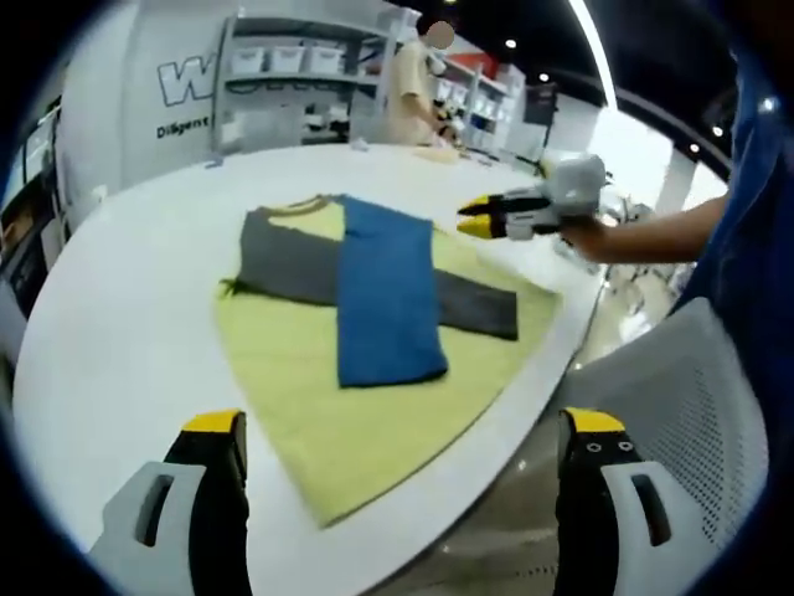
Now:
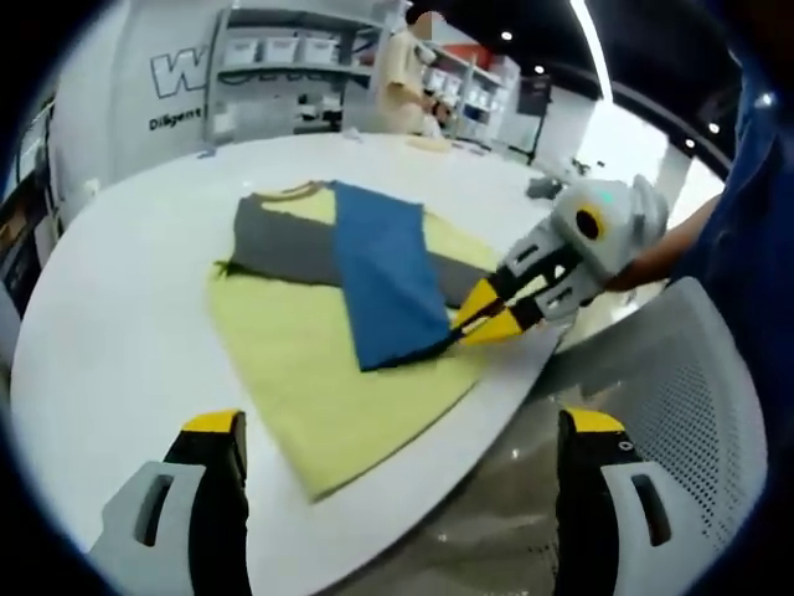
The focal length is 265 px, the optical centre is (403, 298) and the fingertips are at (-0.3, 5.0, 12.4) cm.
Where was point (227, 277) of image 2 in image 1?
[233, 296]
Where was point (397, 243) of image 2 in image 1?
[404, 261]
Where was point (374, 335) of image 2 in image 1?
[382, 356]
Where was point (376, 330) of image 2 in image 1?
[384, 351]
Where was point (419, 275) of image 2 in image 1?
[426, 293]
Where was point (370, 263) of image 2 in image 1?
[376, 281]
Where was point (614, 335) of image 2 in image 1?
[625, 358]
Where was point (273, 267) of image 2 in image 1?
[279, 286]
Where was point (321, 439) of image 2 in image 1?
[330, 464]
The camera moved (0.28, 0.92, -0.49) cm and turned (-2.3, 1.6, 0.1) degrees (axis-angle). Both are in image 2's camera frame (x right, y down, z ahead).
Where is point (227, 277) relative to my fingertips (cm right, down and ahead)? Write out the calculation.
In image 1: (233, 296)
Lens distortion: too large to triangulate
Estimated depth ~ 23.5 cm
Right of the camera ~ -18.5 cm
Down from the camera ~ -2.2 cm
From the fingertips = (right, down, depth) - fingertips = (-18.5, -2.2, 23.5) - (-0.3, 5.0, 12.4) = (-18.2, -7.2, 11.1) cm
Between the fingers? no
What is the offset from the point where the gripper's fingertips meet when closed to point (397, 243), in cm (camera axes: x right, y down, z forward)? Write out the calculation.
In image 1: (404, 261)
Lens distortion: small
With the camera's turn undone = (404, 261) rotated by (2.3, -1.6, -0.1) degrees = (397, 250)
Disparity in y = 250 - 243 = 7 px, too small to triangulate
Estimated depth ~ 33.1 cm
Right of the camera = (x - centre x) * depth / focal length = (397 - 403) * 33.1 / 265 = -0.7 cm
Down from the camera = (y - centre y) * depth / focal length = (243 - 298) * 33.1 / 265 = -6.9 cm
From the fingertips = (right, down, depth) - fingertips = (-0.7, -6.9, 33.1) - (-0.3, 5.0, 12.4) = (-0.4, -11.9, 20.7) cm
Between the fingers? no
